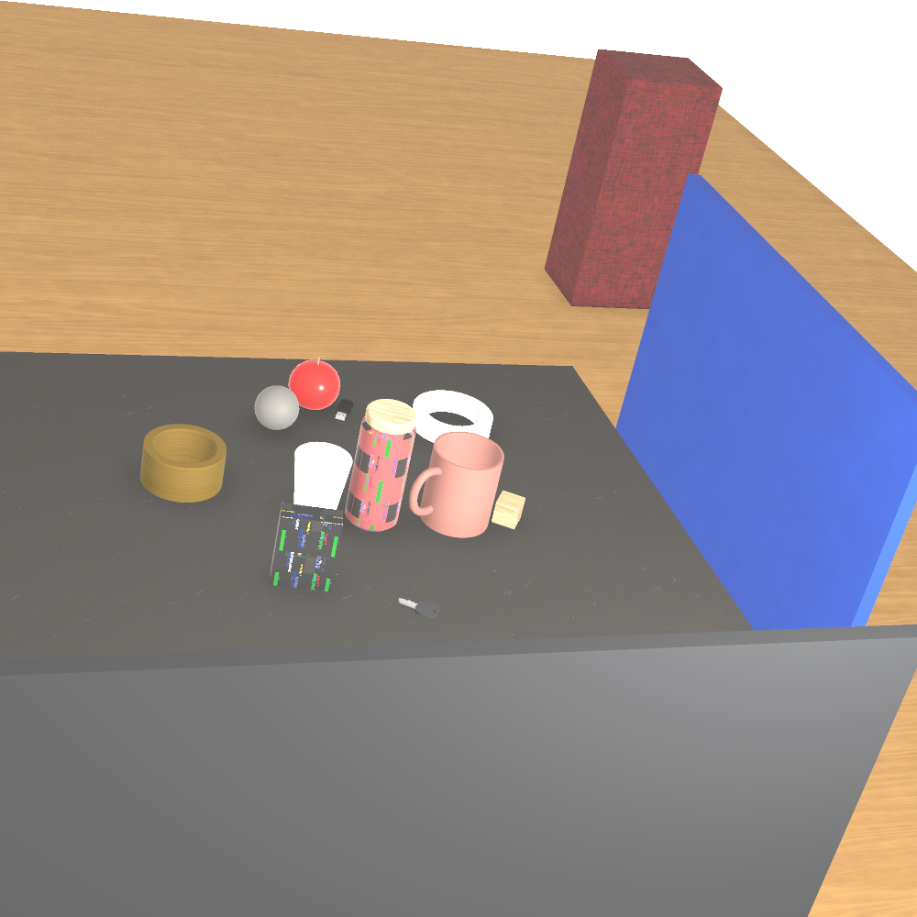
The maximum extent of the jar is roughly 0.5 feet.
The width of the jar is 0.2 feet.
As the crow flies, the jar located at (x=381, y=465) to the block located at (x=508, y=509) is 0.6 feet.
